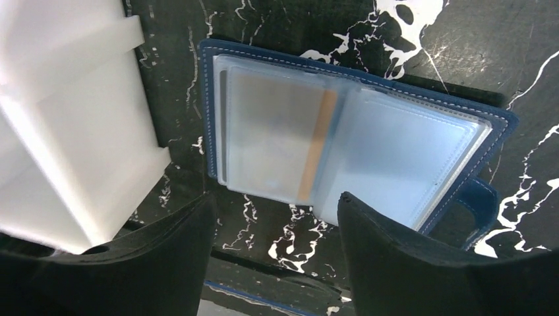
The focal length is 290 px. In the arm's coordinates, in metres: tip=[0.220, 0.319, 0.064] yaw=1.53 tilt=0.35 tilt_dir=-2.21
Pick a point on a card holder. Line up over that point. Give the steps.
Card holder: pixel (321, 131)
Going straight down, the gripper lands at: (292, 158)
Gap right in the image ≈ 0.016 m
Gap up in the image ≈ 0.022 m
Image right, in the arm's axes = (cos(yaw), sin(yaw)) = (cos(1.53), sin(1.53)) = (0.041, 0.999)
Image up, in the arm's axes = (-sin(yaw), cos(yaw)) = (-0.999, 0.041)
Move = gap right × image right + gap up × image up = 0.016 × (0.041, 0.999) + 0.022 × (-0.999, 0.041) = (-0.021, 0.017) m
Target = tip + move = (0.220, 0.319) + (-0.021, 0.017) = (0.199, 0.336) m
Distance to move = √((-0.021)² + 0.017²) = 0.027 m
Lined up already (within 0.02 m)? 0.027 ≥ 0.02, so no
